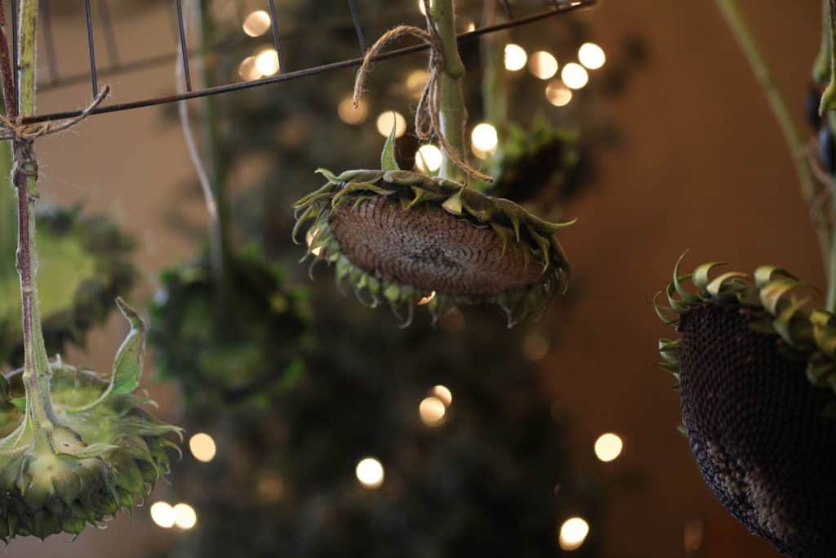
**Question:** camera to point column 0, row 466 distance pls
**Answer:** 29.6 inches

**Question:** How far does the camera sit from the green leaf located at column 389, row 150?
**Answer:** 30.0 inches

**Question:** Distance of the hanging plant located at column 229, row 332 from camera < 33 inches? Reply YES or NO.
**Answer:** NO

